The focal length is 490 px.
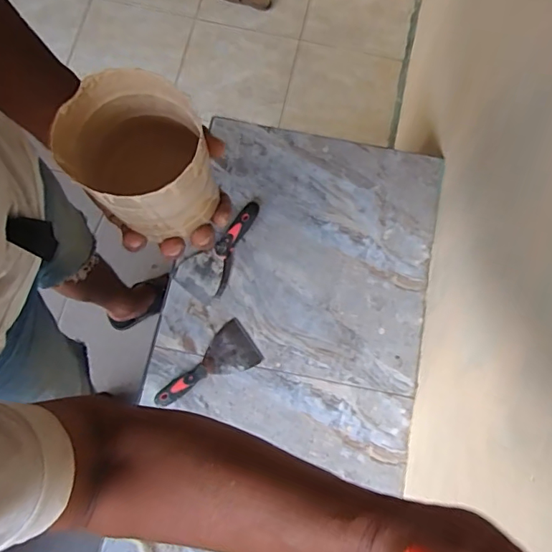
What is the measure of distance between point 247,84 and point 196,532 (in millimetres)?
1565

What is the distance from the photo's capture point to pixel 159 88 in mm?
318

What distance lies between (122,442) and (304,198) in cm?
69.6

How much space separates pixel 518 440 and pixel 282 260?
1.737 ft

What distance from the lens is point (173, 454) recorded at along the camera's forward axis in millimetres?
345

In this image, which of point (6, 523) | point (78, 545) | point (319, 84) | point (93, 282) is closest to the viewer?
point (6, 523)

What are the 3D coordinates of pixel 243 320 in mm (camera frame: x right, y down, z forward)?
(-61, 83, 919)

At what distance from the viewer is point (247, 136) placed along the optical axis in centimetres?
100.3

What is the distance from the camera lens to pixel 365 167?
98.9cm

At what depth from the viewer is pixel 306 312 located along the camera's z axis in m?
0.92

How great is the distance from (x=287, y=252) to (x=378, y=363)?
0.878 feet

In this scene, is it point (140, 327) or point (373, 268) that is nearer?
point (373, 268)

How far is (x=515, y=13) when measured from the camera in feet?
4.80

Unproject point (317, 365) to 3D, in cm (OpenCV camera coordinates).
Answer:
(7.6, 16.4, 90.5)

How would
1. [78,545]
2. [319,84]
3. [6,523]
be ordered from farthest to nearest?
[319,84]
[78,545]
[6,523]

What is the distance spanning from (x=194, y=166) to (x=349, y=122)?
1430mm

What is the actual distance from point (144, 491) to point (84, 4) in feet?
5.89

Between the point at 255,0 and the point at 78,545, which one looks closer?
the point at 78,545

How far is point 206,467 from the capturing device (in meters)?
0.34

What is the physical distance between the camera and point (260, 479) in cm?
32.3

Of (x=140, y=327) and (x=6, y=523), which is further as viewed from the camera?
(x=140, y=327)

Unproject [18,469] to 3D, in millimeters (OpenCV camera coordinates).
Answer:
(-151, 113, 291)

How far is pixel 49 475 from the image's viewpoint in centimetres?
30.4
